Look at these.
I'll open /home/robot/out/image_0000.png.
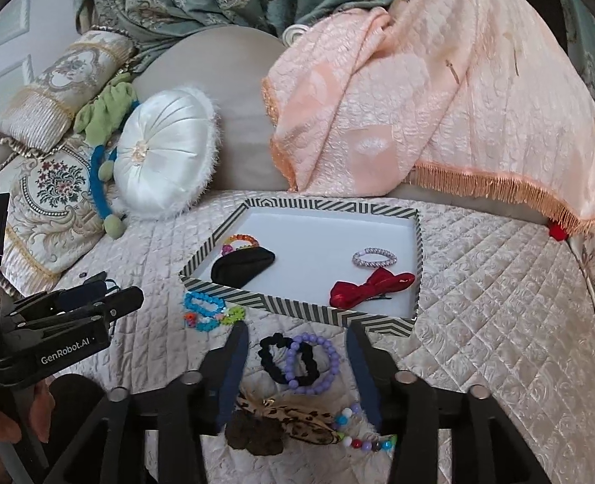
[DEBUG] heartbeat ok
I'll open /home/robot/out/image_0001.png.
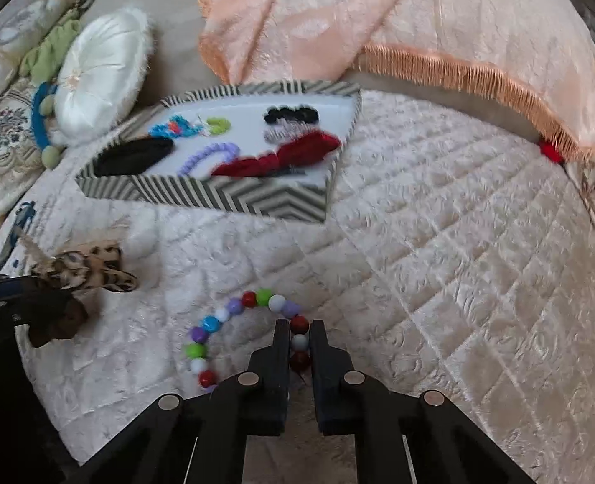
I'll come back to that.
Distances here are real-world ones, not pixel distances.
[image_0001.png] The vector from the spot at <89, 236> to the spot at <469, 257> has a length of 35.1 cm.
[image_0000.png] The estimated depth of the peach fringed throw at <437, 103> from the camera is 36.6 cm.
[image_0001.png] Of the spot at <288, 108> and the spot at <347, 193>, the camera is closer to the spot at <347, 193>.
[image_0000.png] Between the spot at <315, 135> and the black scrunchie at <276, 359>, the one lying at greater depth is the spot at <315, 135>.
